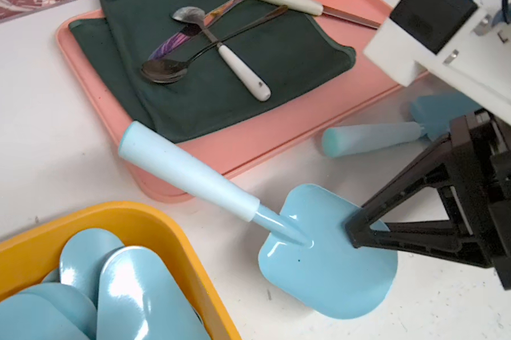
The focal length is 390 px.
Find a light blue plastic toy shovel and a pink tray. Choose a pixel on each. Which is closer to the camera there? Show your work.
Light blue plastic toy shovel: at (334, 275), depth ≈ 26.1 cm
Pink tray: at (238, 147), depth ≈ 36.7 cm
Compare the depths: 26.1 < 36.7
Closer: light blue plastic toy shovel
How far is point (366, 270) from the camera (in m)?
0.262
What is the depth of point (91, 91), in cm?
39.4
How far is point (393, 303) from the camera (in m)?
0.297
